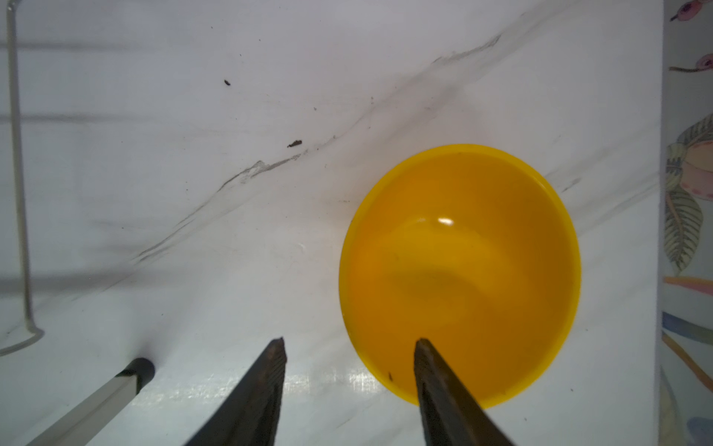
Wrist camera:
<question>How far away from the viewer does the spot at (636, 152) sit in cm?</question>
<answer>18.0 centimetres</answer>
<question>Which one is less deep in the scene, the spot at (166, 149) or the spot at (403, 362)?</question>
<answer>the spot at (403, 362)</answer>
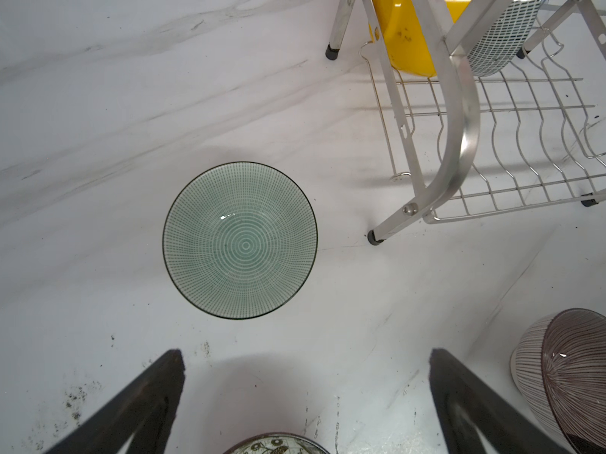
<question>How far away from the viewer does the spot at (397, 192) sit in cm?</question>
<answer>29.0 centimetres</answer>
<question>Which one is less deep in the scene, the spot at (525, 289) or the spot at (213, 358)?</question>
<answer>the spot at (213, 358)</answer>
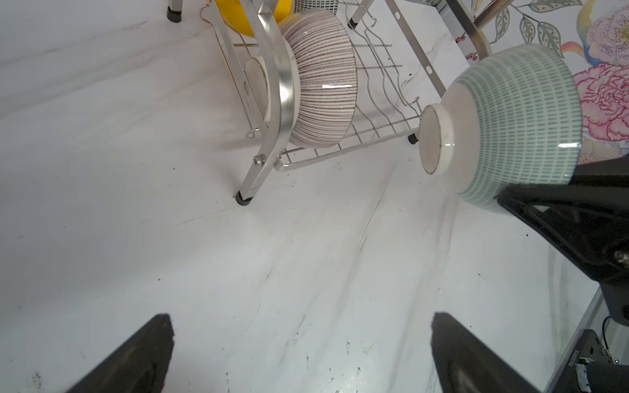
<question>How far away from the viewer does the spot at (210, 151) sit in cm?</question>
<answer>27.8 centimetres</answer>
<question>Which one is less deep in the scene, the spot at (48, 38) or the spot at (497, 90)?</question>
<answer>the spot at (497, 90)</answer>
